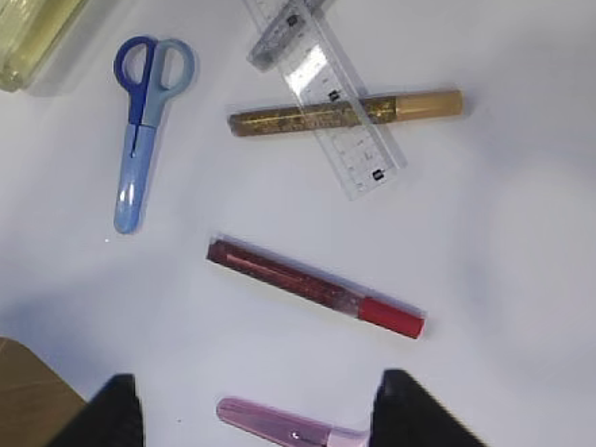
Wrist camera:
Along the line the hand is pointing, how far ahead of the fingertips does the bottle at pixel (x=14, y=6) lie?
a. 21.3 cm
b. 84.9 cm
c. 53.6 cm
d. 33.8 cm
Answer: d. 33.8 cm
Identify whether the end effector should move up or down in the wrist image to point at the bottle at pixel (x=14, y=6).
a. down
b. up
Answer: b. up
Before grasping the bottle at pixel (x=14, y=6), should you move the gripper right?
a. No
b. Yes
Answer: a. No
